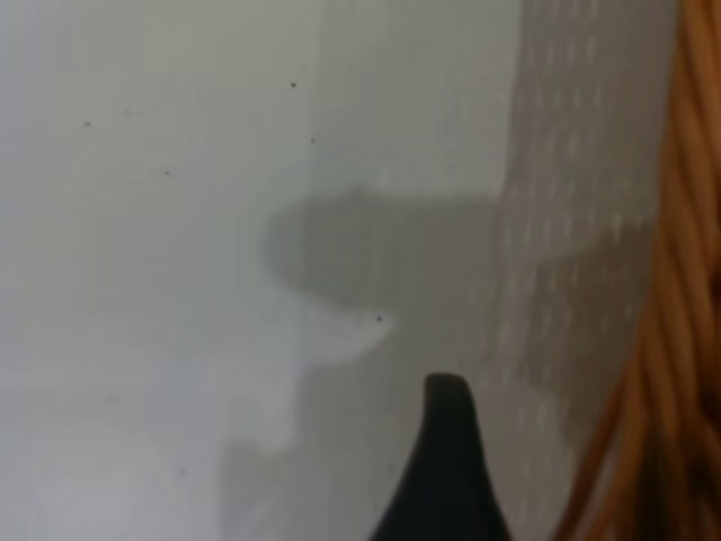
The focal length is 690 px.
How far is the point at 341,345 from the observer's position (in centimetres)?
17.6

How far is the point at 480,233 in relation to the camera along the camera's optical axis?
0.579ft

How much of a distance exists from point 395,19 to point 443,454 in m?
0.118

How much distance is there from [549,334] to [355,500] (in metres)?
0.064

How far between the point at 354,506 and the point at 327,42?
118mm

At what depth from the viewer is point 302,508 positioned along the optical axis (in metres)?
0.173

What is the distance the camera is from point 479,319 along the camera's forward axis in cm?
17.5

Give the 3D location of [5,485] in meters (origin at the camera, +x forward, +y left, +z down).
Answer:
(0.178, 0.093, 0.053)

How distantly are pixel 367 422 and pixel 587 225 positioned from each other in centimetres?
7.4

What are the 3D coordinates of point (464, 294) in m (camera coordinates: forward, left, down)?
(0.176, -0.025, 0.004)

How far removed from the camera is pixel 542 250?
175 mm

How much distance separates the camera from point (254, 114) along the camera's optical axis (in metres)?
0.180

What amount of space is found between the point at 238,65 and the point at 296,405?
0.291ft

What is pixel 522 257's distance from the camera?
0.175m

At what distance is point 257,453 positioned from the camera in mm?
175

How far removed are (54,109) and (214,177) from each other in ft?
0.149

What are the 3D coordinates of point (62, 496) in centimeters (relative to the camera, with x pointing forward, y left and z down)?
(17.7, 7.7, 5.5)

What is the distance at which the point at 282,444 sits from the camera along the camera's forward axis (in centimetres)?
17.5
